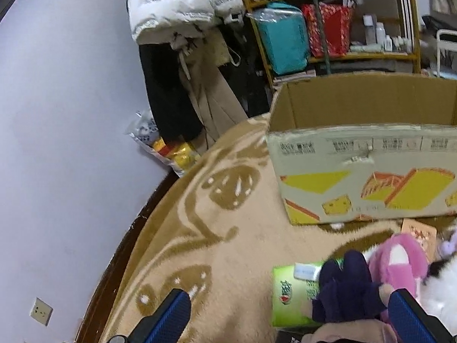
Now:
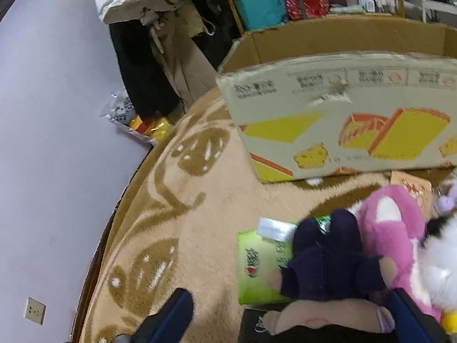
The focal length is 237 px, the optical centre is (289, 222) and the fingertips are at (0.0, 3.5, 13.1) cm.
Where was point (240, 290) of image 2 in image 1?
[274, 315]
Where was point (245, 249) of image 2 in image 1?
[280, 281]
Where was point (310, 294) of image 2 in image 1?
[332, 318]
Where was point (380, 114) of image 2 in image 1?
[397, 173]
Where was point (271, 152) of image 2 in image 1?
[303, 200]
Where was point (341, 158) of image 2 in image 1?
[361, 207]
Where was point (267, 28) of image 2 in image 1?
[300, 78]
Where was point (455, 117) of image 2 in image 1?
out of view
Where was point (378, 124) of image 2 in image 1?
[394, 181]
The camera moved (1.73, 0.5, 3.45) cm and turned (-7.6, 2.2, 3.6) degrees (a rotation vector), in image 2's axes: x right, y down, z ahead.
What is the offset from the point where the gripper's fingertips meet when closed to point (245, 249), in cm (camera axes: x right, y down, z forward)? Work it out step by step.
Match in image 1: (280, 281)
Lens distortion: small
Corrected for the turn = (280, 281) rotated by (7.6, -2.2, -3.6) degrees = (274, 249)
Disparity in x = 274 - 245 = 29 px
Pixels from centre = 274 - 289 = -15 px
Depth = (focal length * move right - pixels from centre * move ahead) / disparity = (237 * 1.73 - (-15) * 3.45) / 29 = (410.01 - (-51.75)) / 29 = 461.76 / 29 = 15.9 cm
Right of the camera = (x - centre x) * depth / focal length = (245 - 289) * 15.9 / 237 = -3.0 cm
Down from the camera = (y - centre y) * depth / focal length = (249 - 222) * 15.9 / 237 = 1.8 cm
Offset = (right, down, depth) - fingertips = (-3.0, 1.8, 15.9) - (0.0, 3.5, 13.1) = (-3.0, -1.7, 2.8) cm
Between the fingers? no
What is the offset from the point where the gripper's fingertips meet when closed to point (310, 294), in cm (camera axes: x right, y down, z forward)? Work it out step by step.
Match in image 1: (332, 318)
Lens distortion: too large to triangulate
Estimated depth: about 11.0 cm
Right of the camera: about 1.0 cm
Down from the camera: about 3.5 cm
Offset = (right, down, depth) - fingertips = (1.0, 3.5, 11.0) - (0.0, 3.5, 13.1) = (1.0, 0.0, -2.1) cm
Between the fingers? yes
